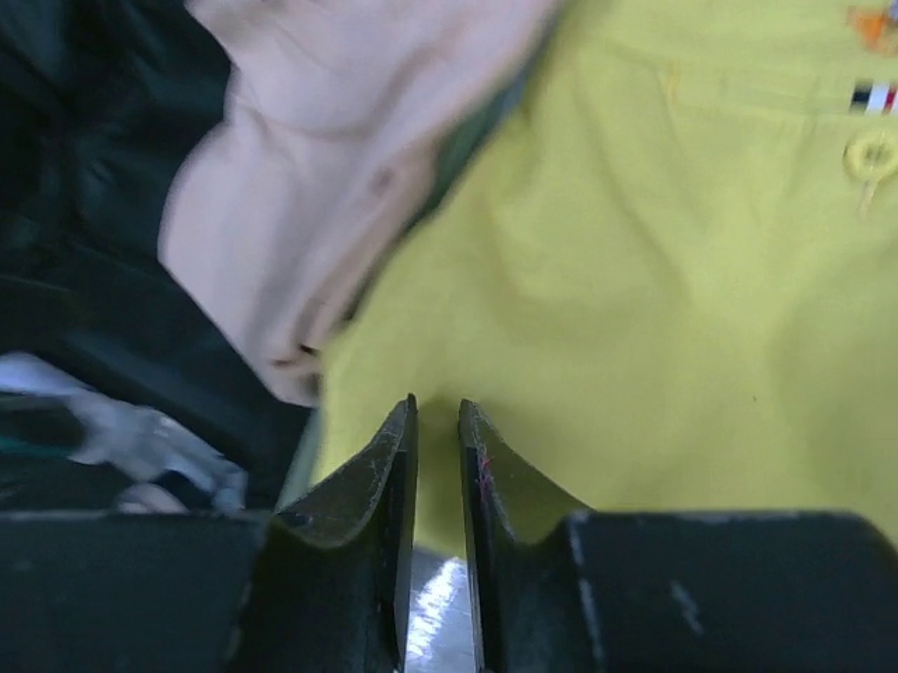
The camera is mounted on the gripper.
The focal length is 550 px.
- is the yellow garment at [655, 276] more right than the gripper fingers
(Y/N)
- Y.
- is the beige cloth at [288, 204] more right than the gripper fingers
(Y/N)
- N.
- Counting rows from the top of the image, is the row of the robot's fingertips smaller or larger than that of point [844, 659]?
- Smaller.
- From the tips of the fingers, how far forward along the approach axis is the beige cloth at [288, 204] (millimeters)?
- 179mm.
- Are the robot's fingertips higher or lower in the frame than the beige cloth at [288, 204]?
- Lower.
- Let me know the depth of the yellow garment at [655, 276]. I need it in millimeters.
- 168mm.
